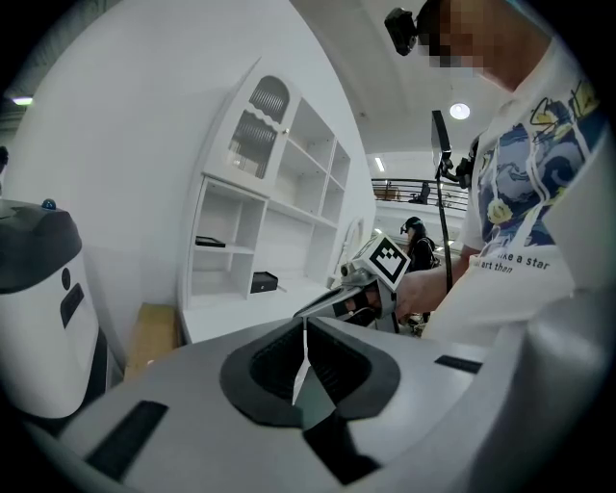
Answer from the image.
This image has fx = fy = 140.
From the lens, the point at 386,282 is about 6.9 in away.
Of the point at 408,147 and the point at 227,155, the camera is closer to the point at 227,155.
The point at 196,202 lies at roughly 15.7 in from the camera.
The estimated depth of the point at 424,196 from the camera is 129.5 in.
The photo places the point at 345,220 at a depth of 65.5 in.
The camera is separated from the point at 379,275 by 7.0 in.
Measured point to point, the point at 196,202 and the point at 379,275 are 21.2 in apart.
